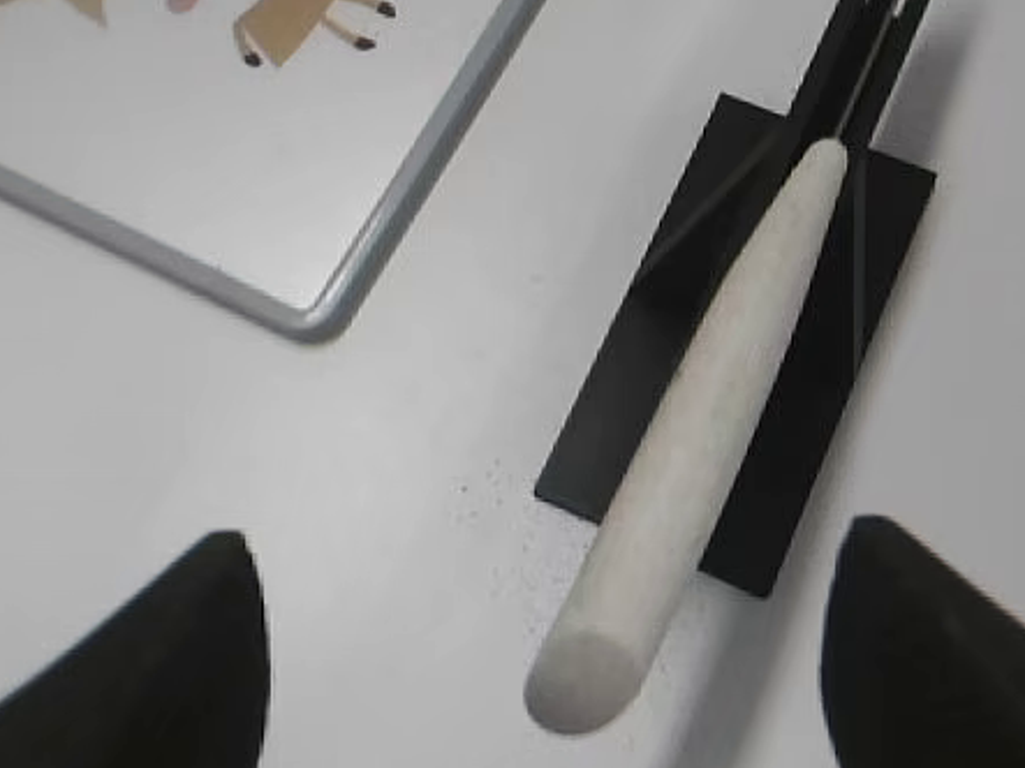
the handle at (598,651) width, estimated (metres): 0.018
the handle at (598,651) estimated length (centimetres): 13.1
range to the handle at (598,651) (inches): 7.6
